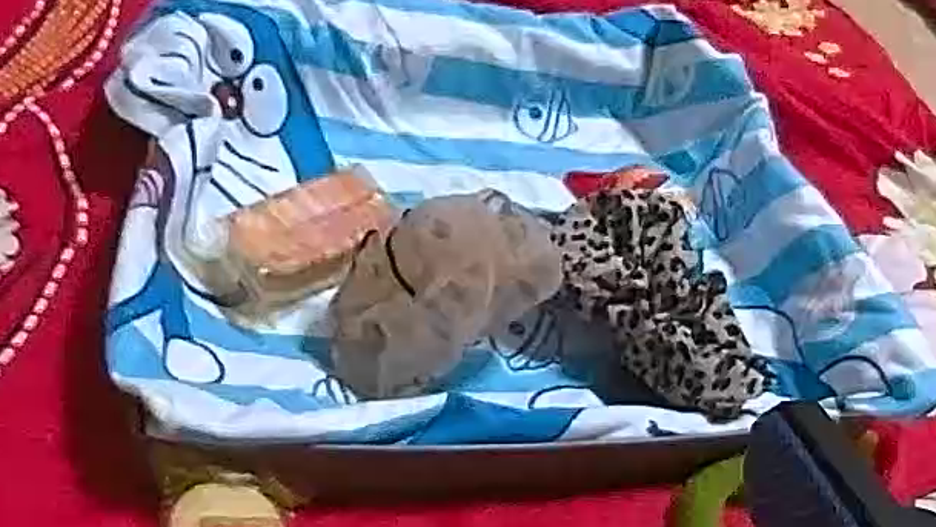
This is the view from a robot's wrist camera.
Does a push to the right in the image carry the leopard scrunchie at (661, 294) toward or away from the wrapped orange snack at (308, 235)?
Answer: away from
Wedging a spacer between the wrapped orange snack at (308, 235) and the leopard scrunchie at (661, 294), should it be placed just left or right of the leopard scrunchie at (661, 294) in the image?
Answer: left
